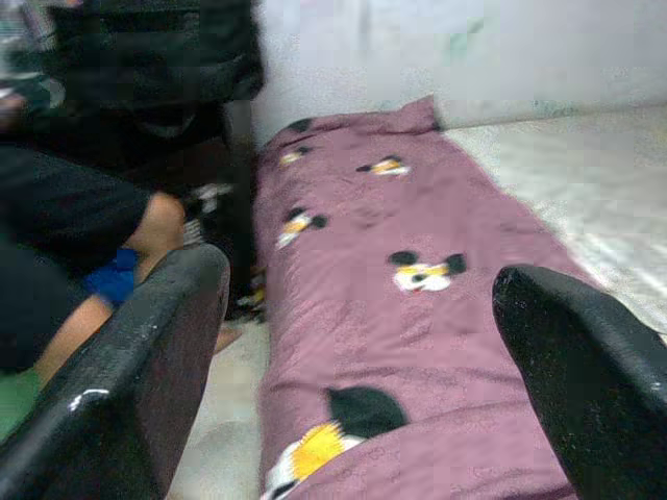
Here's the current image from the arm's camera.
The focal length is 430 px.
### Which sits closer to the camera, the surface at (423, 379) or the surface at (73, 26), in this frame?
surface at (423, 379)

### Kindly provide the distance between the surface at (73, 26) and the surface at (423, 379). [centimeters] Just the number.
95.2

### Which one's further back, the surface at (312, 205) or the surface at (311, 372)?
surface at (312, 205)

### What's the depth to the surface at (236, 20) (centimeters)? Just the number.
91.1

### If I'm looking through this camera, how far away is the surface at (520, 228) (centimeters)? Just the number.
77.9

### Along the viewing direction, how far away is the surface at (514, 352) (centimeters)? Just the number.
9.4

